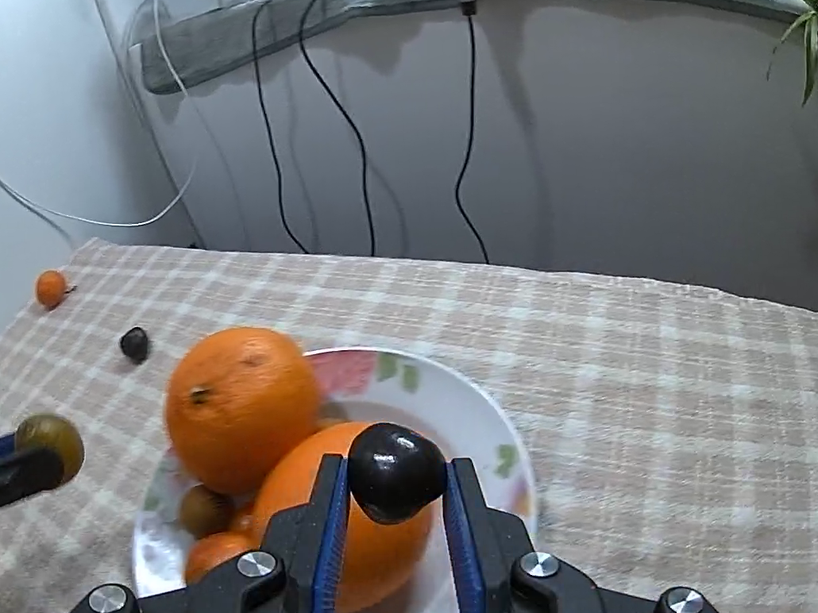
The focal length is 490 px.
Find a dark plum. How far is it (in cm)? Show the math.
Position in the image: (395, 472)
Edges: (363, 430), (422, 508)
Apparent size = √((422 - 363)² + (508 - 430)²) = 98 px
Actual size ≈ 2.4 cm
Distance from the camera = focal length · actual size / apparent size = 490 · 2.4 / 98 = 12.0 cm
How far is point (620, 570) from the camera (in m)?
0.179
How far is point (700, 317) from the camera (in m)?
0.265
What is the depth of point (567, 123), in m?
0.398
